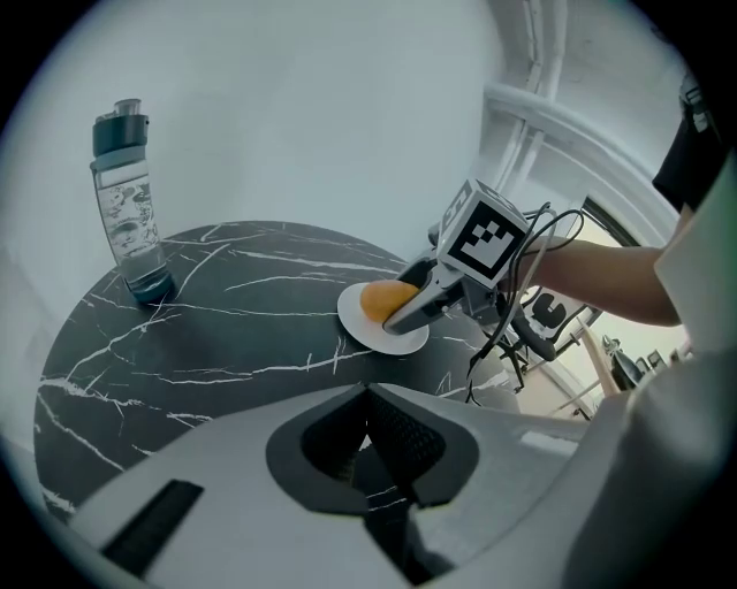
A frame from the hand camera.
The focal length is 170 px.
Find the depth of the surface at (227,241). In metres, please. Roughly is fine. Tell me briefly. 0.32 m.
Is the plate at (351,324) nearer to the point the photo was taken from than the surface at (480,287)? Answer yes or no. no
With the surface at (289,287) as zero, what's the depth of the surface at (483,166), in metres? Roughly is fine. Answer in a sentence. I'd say 1.06 m.
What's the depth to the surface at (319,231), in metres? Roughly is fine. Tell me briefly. About 0.49 m from the camera.
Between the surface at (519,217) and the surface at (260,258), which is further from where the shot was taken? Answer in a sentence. The surface at (260,258) lies farther out.
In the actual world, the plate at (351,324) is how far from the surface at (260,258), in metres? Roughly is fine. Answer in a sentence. That's roughly 0.23 m.
